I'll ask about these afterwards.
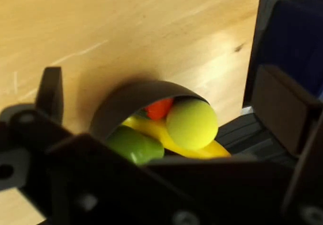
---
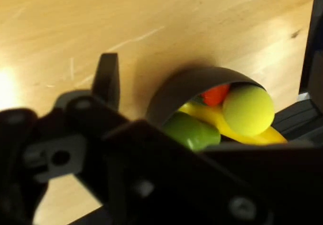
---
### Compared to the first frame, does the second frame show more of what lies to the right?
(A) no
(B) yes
A

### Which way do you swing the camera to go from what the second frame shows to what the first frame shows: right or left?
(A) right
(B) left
A

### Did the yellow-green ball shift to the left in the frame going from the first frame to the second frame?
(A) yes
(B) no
B

